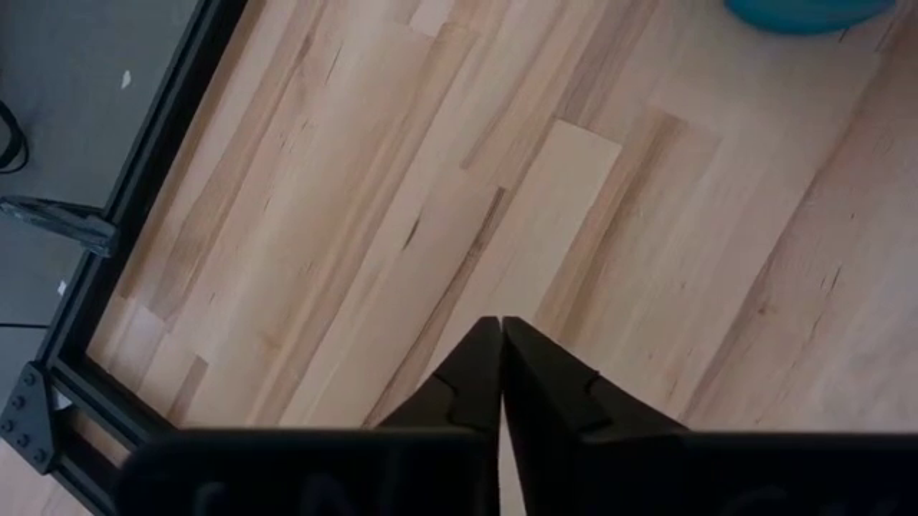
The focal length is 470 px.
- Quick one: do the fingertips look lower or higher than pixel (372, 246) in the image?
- lower
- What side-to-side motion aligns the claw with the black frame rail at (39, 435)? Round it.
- 33 centimeters to the left
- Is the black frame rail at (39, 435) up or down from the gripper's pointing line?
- down
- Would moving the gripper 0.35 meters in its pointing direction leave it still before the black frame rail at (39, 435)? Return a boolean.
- false
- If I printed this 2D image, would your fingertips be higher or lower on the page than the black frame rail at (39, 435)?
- higher
